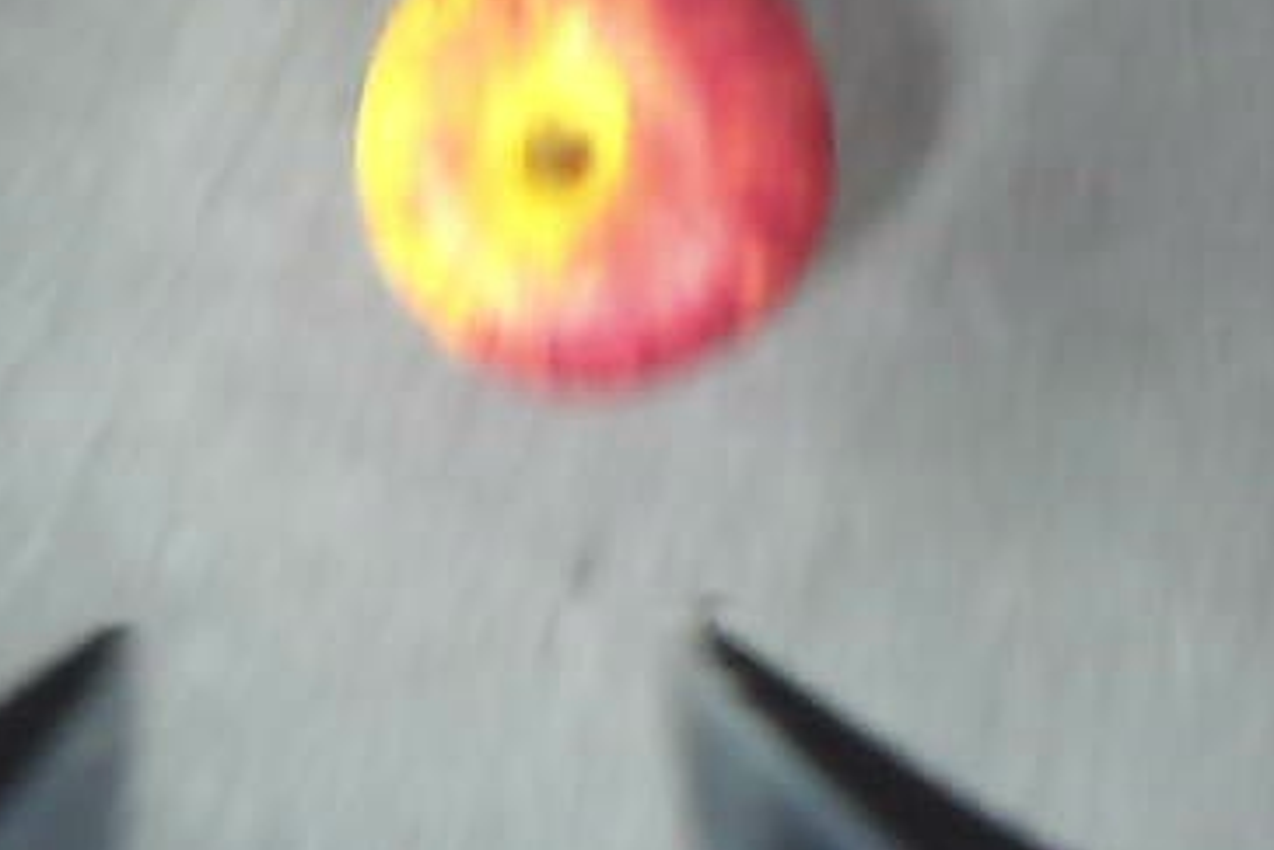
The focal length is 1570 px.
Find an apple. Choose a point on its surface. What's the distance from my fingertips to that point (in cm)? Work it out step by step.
Where the fingertips would meet: pixel (418, 663), depth ≈ 13.4 cm
Apple: pixel (596, 127), depth ≈ 22.5 cm
Ahead = object depth − fingertip depth = 22.5 − 13.4 = 9.1 cm
Right of the fingertips ≈ 2.5 cm
Down from the fingertips ≈ -5.9 cm
Total distance = √(ahead² + right² + down²) = √(9.1² + 2.5² + (-5.9)²) = 11.1 cm
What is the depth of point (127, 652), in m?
0.128
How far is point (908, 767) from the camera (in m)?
0.105
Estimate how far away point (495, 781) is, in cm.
28.4
